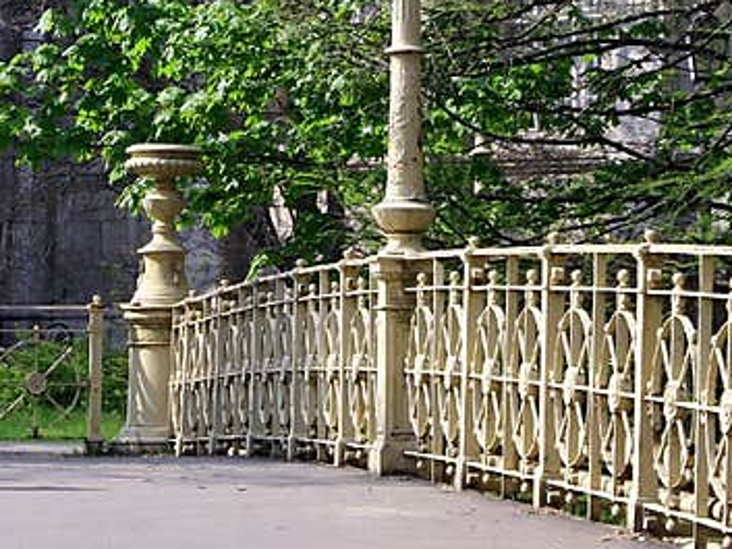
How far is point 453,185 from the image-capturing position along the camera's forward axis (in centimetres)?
4422

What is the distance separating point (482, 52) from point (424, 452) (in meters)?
8.83

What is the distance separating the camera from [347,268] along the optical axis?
36.8 m

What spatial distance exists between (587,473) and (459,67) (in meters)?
15.0

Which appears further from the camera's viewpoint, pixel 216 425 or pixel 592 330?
pixel 216 425

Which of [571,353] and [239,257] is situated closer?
[571,353]

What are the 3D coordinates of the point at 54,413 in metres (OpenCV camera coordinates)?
(-3.48, 1.55, 64.21)

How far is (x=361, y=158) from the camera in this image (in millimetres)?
46850

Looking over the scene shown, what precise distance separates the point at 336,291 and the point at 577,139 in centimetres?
645

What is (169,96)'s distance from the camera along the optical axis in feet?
167

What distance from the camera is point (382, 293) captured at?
34.1 m

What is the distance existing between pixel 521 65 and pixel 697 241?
14.9 ft

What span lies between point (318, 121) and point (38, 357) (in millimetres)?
19442

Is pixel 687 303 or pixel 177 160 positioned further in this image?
pixel 177 160

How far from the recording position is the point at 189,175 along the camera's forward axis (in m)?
47.1

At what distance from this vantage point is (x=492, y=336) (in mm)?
30548

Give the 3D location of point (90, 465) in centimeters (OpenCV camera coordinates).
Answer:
(-194, 134, 4038)

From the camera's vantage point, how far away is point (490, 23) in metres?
41.0

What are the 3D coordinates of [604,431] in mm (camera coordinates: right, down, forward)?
(1109, 733, 26699)

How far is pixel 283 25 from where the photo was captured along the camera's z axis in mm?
45375

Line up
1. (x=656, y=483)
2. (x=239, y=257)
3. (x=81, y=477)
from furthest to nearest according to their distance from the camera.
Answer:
1. (x=239, y=257)
2. (x=81, y=477)
3. (x=656, y=483)

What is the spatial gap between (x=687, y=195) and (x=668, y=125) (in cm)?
222

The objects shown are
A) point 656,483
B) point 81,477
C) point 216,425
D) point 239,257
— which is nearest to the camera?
point 656,483
